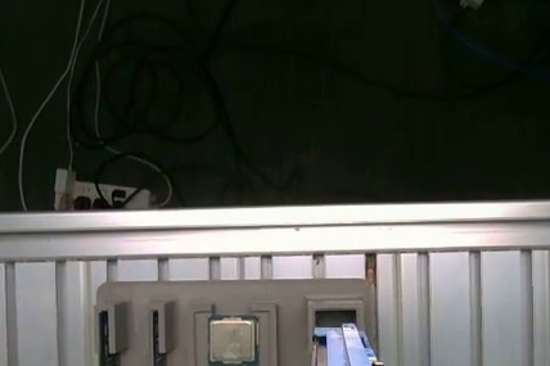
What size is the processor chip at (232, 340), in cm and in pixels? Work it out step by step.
True size ≈ 3.5 cm
Endpoints: (232, 317), (232, 365)
Apparent size = 365 - 317 = 48 px
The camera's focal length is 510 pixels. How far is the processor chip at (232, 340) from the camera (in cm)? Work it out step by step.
Depth = focal length × true size / apparent size = 510 × 3.5 / 48 = 37.2 cm
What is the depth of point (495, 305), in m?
0.390
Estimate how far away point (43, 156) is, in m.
1.234
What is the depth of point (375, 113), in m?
1.227
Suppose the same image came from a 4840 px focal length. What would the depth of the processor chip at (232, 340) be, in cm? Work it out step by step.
Depth = focal length × true size / apparent size = 4840 × 3.5 / 48 = 352.9 cm
